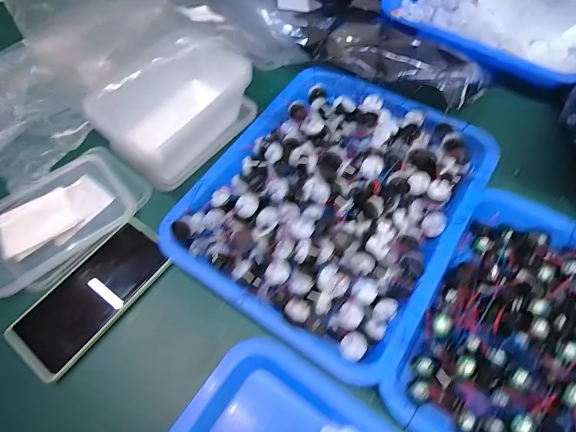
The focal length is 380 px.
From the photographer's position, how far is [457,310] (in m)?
0.362

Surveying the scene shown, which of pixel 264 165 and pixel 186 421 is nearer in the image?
pixel 186 421

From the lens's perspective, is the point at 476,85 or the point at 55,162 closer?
the point at 55,162

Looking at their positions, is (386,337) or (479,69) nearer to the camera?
(386,337)

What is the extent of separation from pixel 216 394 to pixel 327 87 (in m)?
0.388

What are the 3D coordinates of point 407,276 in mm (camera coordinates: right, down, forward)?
(110, 57, 365)

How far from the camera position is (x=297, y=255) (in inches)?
13.96

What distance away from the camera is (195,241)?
0.384 m

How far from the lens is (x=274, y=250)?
37.0cm

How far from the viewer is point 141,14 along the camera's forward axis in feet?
1.518

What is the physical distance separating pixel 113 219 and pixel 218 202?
0.120 m

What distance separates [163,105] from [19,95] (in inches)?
6.69

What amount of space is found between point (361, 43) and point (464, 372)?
0.415 metres

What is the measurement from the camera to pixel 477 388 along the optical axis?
331 millimetres

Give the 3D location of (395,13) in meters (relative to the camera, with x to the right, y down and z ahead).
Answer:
(0.153, -0.293, 0.563)

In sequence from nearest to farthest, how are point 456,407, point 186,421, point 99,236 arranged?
point 186,421 → point 456,407 → point 99,236

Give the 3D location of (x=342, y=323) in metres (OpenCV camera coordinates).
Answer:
(0.047, 0.096, 0.342)

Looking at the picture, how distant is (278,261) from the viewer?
0.361m

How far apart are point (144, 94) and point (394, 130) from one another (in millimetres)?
285

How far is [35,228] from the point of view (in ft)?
1.263

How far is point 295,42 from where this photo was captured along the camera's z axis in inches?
21.67

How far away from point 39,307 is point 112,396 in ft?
0.613

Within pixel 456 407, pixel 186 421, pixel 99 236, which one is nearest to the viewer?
pixel 186 421
